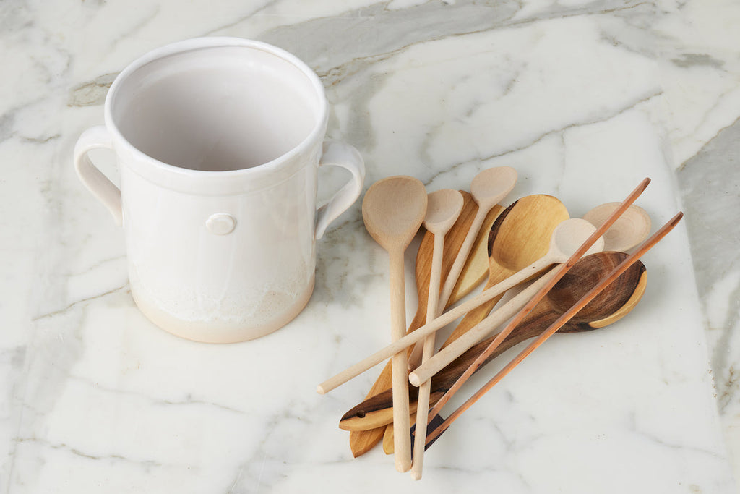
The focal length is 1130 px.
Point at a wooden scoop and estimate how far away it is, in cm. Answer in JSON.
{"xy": [530, 328], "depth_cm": 94.3}
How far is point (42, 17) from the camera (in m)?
1.218
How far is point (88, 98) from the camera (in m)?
1.135
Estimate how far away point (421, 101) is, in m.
1.172
